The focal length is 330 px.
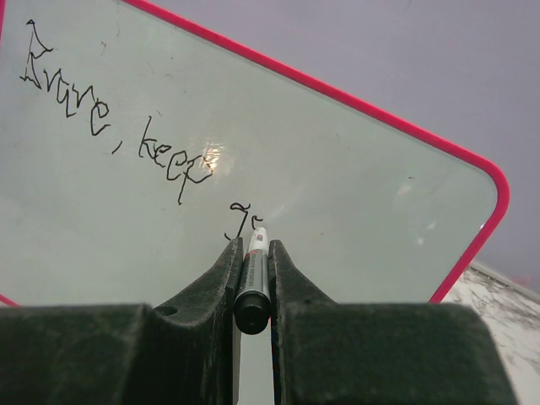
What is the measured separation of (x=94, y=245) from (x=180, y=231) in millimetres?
75

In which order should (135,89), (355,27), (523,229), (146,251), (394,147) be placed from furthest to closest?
(523,229) → (355,27) → (146,251) → (135,89) → (394,147)

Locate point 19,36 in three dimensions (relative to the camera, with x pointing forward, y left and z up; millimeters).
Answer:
(223, 173, 115)

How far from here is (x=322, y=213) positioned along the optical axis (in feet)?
0.681

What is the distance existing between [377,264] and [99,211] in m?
0.201

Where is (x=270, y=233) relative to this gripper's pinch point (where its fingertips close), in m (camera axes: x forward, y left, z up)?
(0.070, -0.004, 0.001)

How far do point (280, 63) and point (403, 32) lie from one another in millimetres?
388

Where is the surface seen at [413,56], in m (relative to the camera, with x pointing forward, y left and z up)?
(0.495, -0.212, 0.225)

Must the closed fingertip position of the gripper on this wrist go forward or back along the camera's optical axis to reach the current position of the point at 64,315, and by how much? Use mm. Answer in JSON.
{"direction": "back", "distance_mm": 115}

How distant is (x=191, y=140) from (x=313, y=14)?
16.10 inches

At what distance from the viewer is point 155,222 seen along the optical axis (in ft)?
0.771

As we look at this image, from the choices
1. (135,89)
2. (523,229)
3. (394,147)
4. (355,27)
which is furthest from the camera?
(523,229)

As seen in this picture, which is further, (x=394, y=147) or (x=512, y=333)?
(x=512, y=333)

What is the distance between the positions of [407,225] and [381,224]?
1.5 centimetres

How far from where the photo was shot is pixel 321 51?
534 millimetres

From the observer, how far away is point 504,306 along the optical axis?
0.545 meters

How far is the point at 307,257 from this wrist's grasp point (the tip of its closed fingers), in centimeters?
7.5

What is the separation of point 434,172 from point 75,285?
10.95 inches

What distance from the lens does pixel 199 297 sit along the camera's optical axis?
0.279 ft

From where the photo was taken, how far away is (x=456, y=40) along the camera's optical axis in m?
0.468

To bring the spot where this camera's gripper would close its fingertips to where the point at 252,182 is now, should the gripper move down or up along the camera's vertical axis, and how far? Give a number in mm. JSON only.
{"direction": "up", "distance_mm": 34}

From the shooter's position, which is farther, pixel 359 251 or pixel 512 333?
pixel 512 333

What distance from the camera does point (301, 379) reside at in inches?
1.20

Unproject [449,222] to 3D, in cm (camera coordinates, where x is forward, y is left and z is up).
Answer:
(19.2, -10.3, -1.0)

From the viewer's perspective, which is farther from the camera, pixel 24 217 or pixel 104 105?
pixel 24 217

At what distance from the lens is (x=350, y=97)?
18.8cm

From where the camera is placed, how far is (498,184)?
18.1 centimetres
